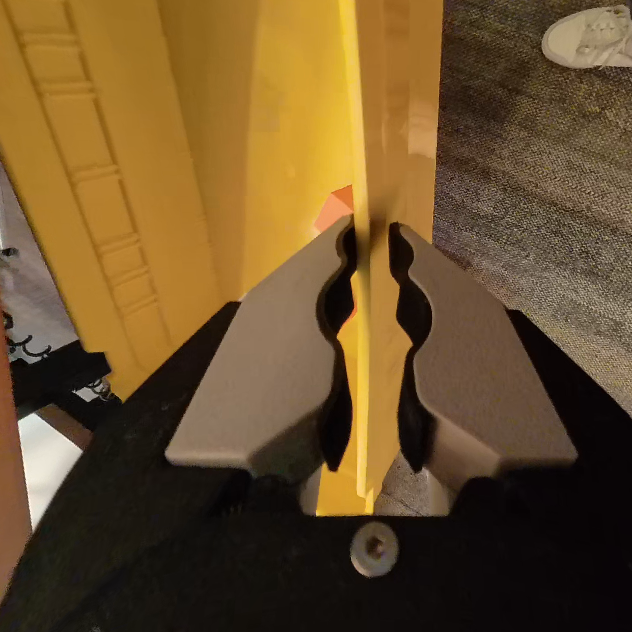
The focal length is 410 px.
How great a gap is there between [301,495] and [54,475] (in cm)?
102.7

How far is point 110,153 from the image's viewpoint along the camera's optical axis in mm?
261

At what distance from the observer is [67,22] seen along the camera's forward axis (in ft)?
0.72

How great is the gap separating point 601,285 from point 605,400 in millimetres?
1043

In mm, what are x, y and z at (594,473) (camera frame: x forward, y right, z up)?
(60, 43, -24)

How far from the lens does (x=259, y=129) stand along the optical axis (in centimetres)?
24.5

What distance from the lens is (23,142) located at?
0.23 meters

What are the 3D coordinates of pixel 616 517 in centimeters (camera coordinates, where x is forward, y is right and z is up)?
(5.4, 4.2, -2.8)

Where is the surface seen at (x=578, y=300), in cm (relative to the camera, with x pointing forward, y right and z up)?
(93.1, 65.8, 4.1)

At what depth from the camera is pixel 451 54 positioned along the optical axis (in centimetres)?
85.0

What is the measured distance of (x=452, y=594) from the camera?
0.05 meters

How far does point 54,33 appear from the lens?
0.22 meters

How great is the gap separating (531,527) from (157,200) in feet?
0.96

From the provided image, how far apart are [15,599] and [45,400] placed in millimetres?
804

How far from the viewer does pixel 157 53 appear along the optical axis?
252mm

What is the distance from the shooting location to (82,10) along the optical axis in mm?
222
